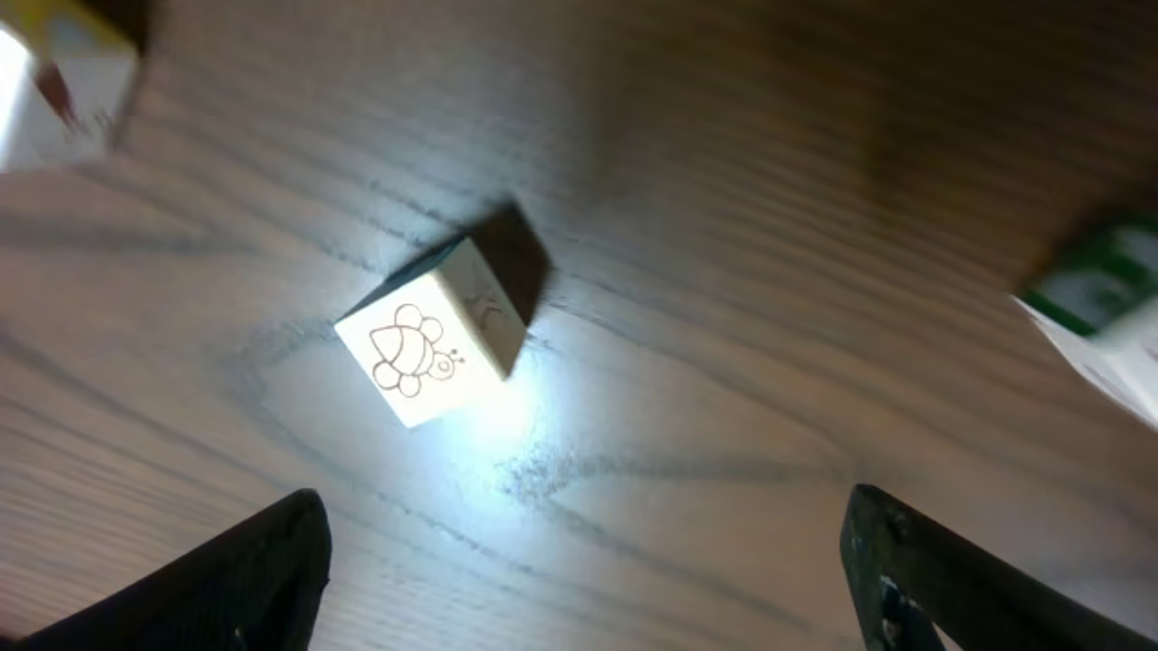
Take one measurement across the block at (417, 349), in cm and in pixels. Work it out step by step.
Real span ≈ 3.8 cm
Edges: (370, 379), (506, 296)
Span in the image = √((506 - 370)² + (379 - 296)²) = 159 px
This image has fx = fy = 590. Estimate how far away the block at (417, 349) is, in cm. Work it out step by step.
Depth = focal length · real span / span in the image = 590 · 3.8 / 159 = 14.1 cm
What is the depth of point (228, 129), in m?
0.146
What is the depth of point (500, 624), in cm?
20.2
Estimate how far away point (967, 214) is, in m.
0.137
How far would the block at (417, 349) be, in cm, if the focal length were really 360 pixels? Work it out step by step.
Depth = focal length · real span / span in the image = 360 · 3.8 / 159 = 8.6 cm
